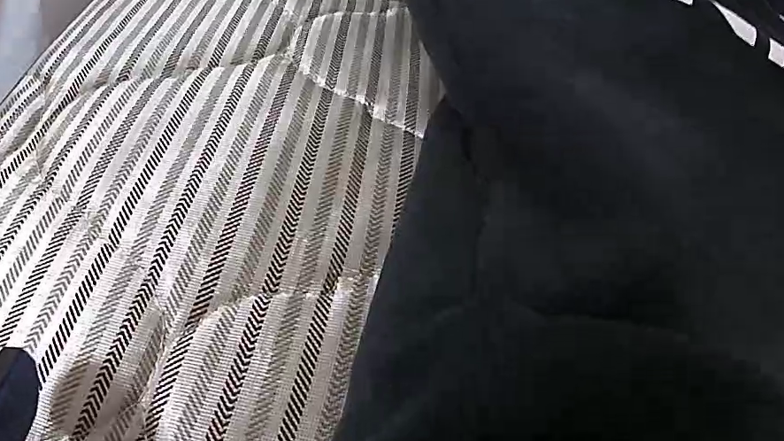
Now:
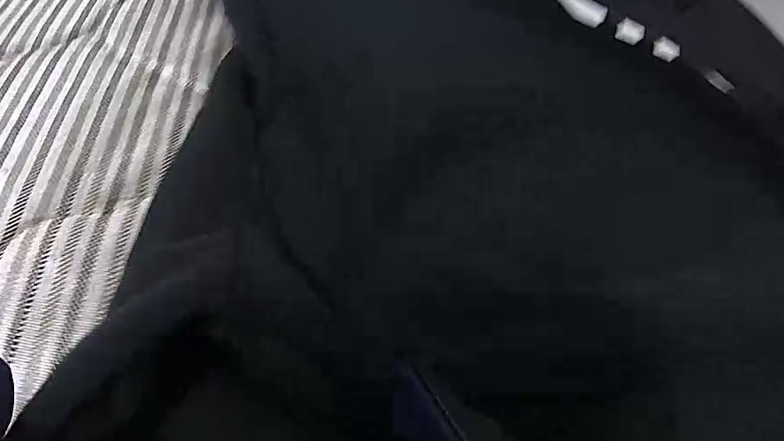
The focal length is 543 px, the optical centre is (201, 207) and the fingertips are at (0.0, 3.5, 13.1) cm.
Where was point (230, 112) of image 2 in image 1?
[458, 170]
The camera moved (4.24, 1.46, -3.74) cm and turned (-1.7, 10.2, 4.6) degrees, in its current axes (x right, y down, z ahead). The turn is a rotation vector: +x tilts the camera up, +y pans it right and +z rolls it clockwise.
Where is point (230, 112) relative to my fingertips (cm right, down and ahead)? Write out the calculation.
In image 1: (458, 170)
Lens distortion: too large to triangulate
Depth ≈ 18.9 cm
Right of the camera = (x − centre x) × depth / focal length = (230 − 201) × 18.9 / 543 = 1.0 cm
Down from the camera = (y − centre y) × depth / focal length = (112 − 207) × 18.9 / 543 = -3.3 cm
From the fingertips = (right, down, depth) − fingertips = (1.0, -3.3, 18.9) − (0.0, 3.5, 13.1) = (1.0, -6.8, 5.8) cm
Between the fingers? no
